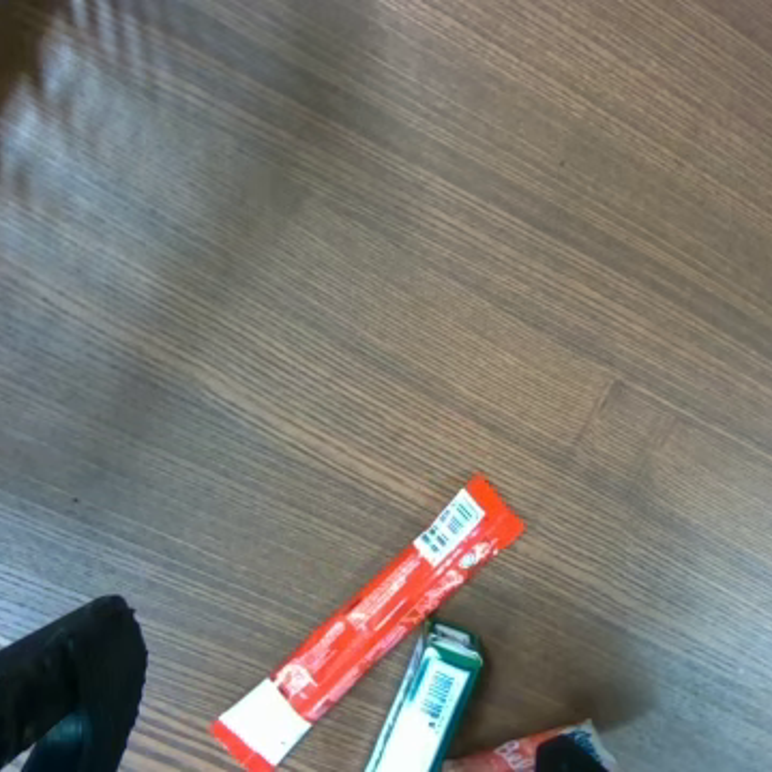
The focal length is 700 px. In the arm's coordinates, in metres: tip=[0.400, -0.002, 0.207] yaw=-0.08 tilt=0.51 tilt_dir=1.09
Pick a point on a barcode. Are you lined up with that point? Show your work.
Barcode: pixel (462, 513)
Spot straight below the gripper: (381, 469)
Error right in the image ~ 0.036 m
Error up in the image ~ -0.019 m
Image right, in the arm's axes = (cos(yaw), sin(yaw)) = (cos(-0.08), sin(-0.08)) = (0.997, -0.080)
Image up, in the arm's axes = (-sin(yaw), cos(yaw)) = (0.080, 0.997)
Move = error right * image right + error up * image up = 0.036 * (0.997, -0.080) + (-0.019) * (0.080, 0.997) = (0.034, -0.022) m
Target = tip + move = (0.400, -0.002) + (0.034, -0.022) = (0.434, -0.024) m
Length of the move = sqrt(0.034**2 + (-0.022)**2) = 0.040 m
Lined up (within 0.02 m)? 0.040 >= 0.02, so no
